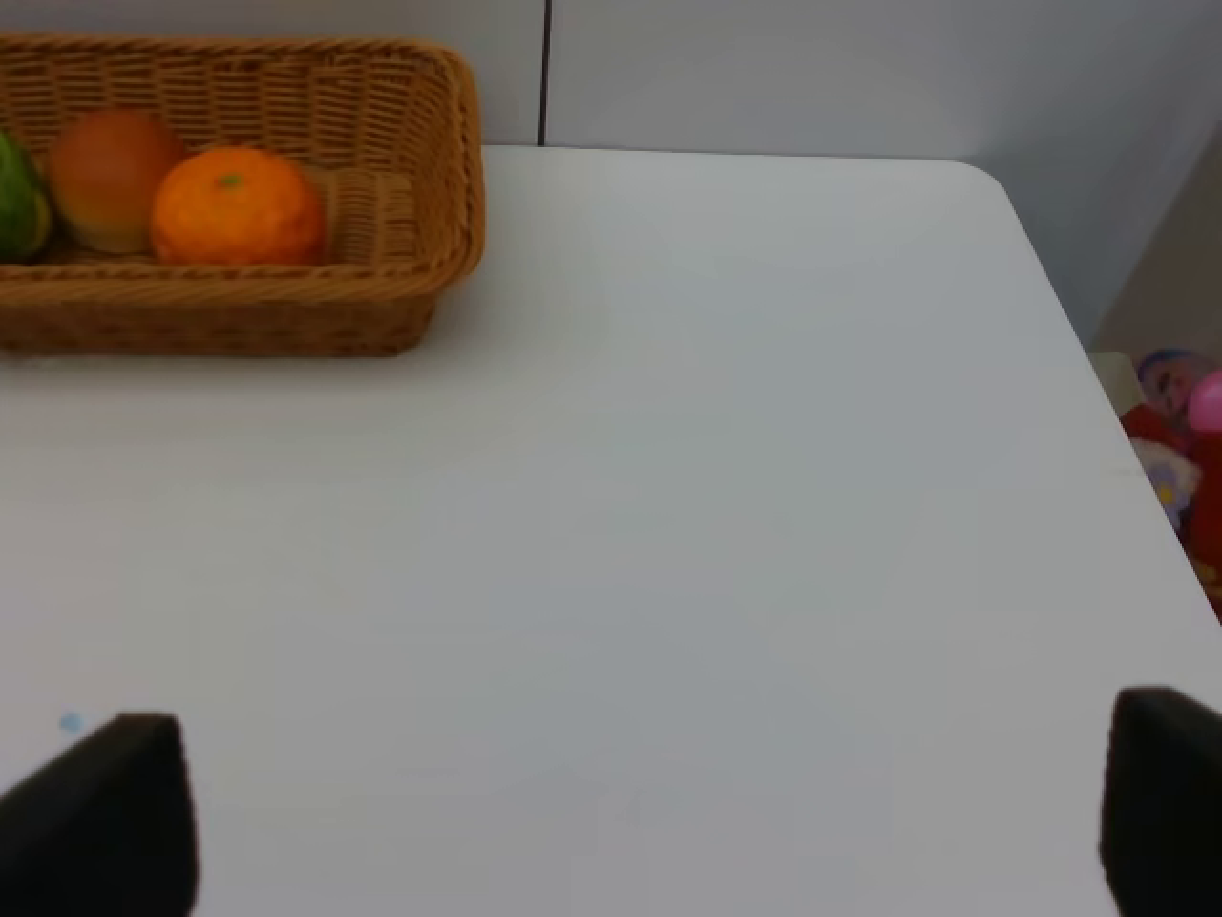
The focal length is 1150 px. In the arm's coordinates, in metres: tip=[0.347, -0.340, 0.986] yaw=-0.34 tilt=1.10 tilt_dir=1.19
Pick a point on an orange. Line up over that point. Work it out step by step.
Orange: at (235, 205)
Going straight down, the gripper lands: below the image
Error right in the image ≈ -0.150 m
Error up in the image ≈ 0.358 m
Image right, in the arm's axes = (cos(yaw), sin(yaw)) = (cos(-0.34), sin(-0.34)) = (0.943, -0.333)
Image up, in the arm's axes = (-sin(yaw), cos(yaw)) = (0.333, 0.943)
Move = error right * image right + error up * image up = -0.150 * (0.943, -0.333) + 0.358 * (0.333, 0.943) = (-0.022, 0.388) m
Target = tip + move = (0.347, -0.340) + (-0.022, 0.388) = (0.325, 0.048) m
Distance to move = sqrt((-0.022)^2 + 0.388^2) = 0.389 m
Already lined up (within 0.02 m)? 0.389 >= 0.02, so no
